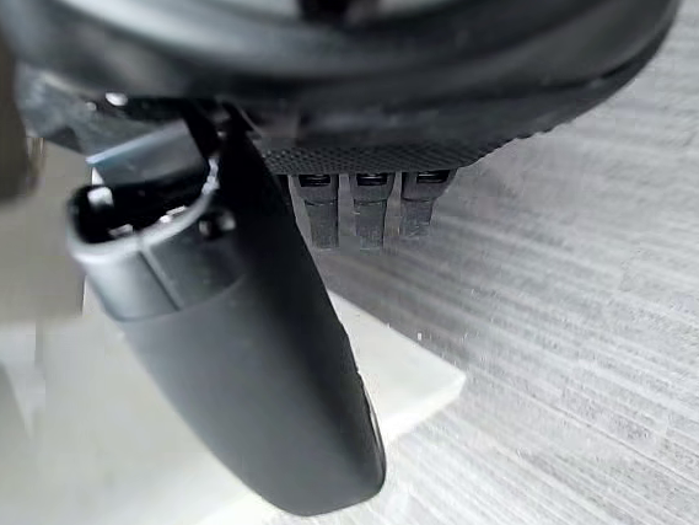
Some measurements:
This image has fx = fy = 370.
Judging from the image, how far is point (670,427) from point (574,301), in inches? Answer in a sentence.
The straight-line distance between point (670,427) and point (574,301) is 8.3 in.

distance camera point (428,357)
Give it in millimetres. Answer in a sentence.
Point (428,357) sits 713 mm from the camera.

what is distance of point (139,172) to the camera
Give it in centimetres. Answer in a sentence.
The range from the camera to point (139,172) is 5.4 cm.

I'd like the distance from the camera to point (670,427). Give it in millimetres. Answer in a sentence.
Point (670,427) lies at roughly 511 mm from the camera.

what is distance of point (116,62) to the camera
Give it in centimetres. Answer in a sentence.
The z-distance from the camera to point (116,62) is 4.5 cm.

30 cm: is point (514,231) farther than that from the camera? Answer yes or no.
yes

